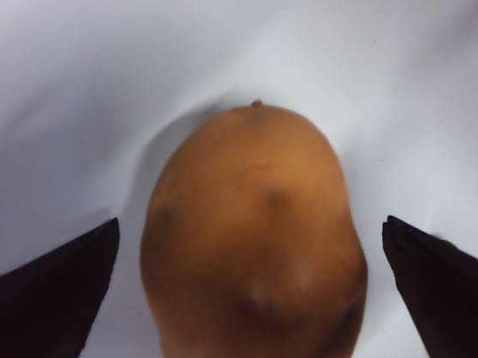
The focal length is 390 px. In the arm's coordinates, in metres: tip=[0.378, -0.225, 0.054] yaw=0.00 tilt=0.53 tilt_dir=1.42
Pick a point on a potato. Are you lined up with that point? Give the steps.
Potato: at (255, 237)
Where the gripper would land: (252, 231)
Gap right in the image ≈ -0.002 m
Gap up in the image ≈ -0.001 m
Image right, in the arm's axes = (cos(yaw), sin(yaw)) = (cos(0.00), sin(0.00)) = (1.000, 0.000)
Image up, in the arm's axes = (-sin(yaw), cos(yaw)) = (0.000, 1.000)
Move = gap right × image right + gap up × image up = -0.002 × (1.000, 0.000) + (-0.001) × (0.000, 1.000) = (-0.002, -0.001) m
Goal = tip + move = (0.378, -0.225) + (-0.002, -0.001) = (0.376, -0.226) m
Distance to move = √((-0.002)² + (-0.001)²) = 0.002 m
Lined up (within 0.02 m)? 0.002 < 0.02, so yes
